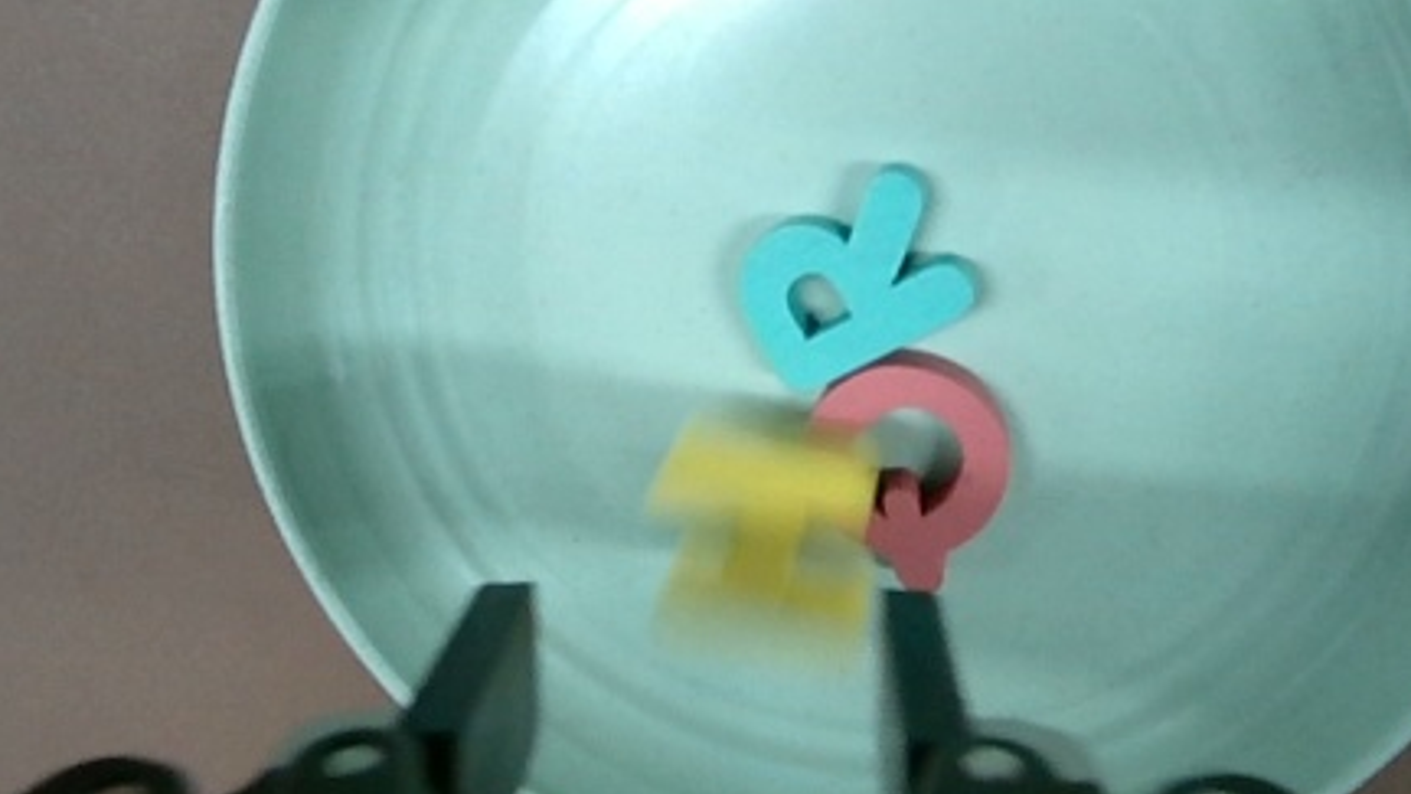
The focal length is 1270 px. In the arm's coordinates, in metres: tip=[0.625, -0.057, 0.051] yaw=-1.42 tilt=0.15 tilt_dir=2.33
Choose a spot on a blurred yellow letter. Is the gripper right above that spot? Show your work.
Blurred yellow letter: pixel (769, 521)
Going straight down, the gripper lands at: (750, 562)
Gap right in the picture ≈ 0.003 m
Gap up in the picture ≈ 0.007 m
Picture right, in the arm's axes = (cos(yaw), sin(yaw)) = (cos(-1.42), sin(-1.42)) = (0.150, -0.989)
Picture up, in the arm's axes = (-sin(yaw), cos(yaw)) = (0.989, 0.150)
Move = gap right × picture right + gap up × picture up = 0.003 × (0.150, -0.989) + 0.007 × (0.989, 0.150) = (0.007, -0.002) m
New position = tip + move = (0.625, -0.057) + (0.007, -0.002) = (0.632, -0.059) m
Distance to move = √(0.007² + (-0.002)²) = 0.007 m
Lined up (within 0.02 m)? 0.007 < 0.02, so yes
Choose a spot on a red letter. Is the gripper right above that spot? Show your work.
Red letter: pixel (922, 465)
Going straight down, the gripper lands at: (750, 562)
Gap right in the picture ≈ 0.027 m
Gap up in the picture ≈ 0.014 m
Picture right, in the arm's axes = (cos(yaw), sin(yaw)) = (cos(-1.42), sin(-1.42)) = (0.150, -0.989)
Picture up, in the arm's axes = (-sin(yaw), cos(yaw)) = (0.989, 0.150)
Move = gap right × picture right + gap up × picture up = 0.027 × (0.150, -0.989) + 0.014 × (0.989, 0.150) = (0.018, -0.025) m
New position = tip + move = (0.625, -0.057) + (0.018, -0.025) = (0.643, -0.082) m
Distance to move = √(0.018² + (-0.025)²) = 0.031 m
Lined up (within 0.02 m)? 0.031 ≥ 0.02, so no
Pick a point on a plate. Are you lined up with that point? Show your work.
Plate: pixel (1200, 8)
Going straight down, the gripper lands at: (750, 562)
Gap right in the picture ≈ 0.069 m
Gap up in the picture ≈ 0.087 m
Picture right, in the arm's axes = (cos(yaw), sin(yaw)) = (cos(-1.42), sin(-1.42)) = (0.150, -0.989)
Picture up, in the arm's axes = (-sin(yaw), cos(yaw)) = (0.989, 0.150)
Move = gap right × picture right + gap up × picture up = 0.069 × (0.150, -0.989) + 0.087 × (0.989, 0.150) = (0.096, -0.055) m
New position = tip + move = (0.625, -0.057) + (0.096, -0.055) = (0.721, -0.112) m
Distance to move = √(0.096² + (-0.055)²) = 0.111 m
Lined up (within 0.02 m)? 0.111 ≥ 0.02, so no
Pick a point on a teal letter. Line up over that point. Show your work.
Teal letter: pixel (847, 285)
Going straight down, the gripper lands at: (750, 562)
Gap right in the picture ≈ 0.016 m
Gap up in the picture ≈ 0.045 m
Picture right, in the arm's axes = (cos(yaw), sin(yaw)) = (cos(-1.42), sin(-1.42)) = (0.150, -0.989)
Picture up, in the arm's axes = (-sin(yaw), cos(yaw)) = (0.989, 0.150)
Move = gap right × picture right + gap up × picture up = 0.016 × (0.150, -0.989) + 0.045 × (0.989, 0.150) = (0.047, -0.009) m
New position = tip + move = (0.625, -0.057) + (0.047, -0.009) = (0.672, -0.066) m
Distance to move = √(0.047² + (-0.009)²) = 0.048 m
Lined up to begin with (within 0.02 m)? 0.048 ≥ 0.02, so no
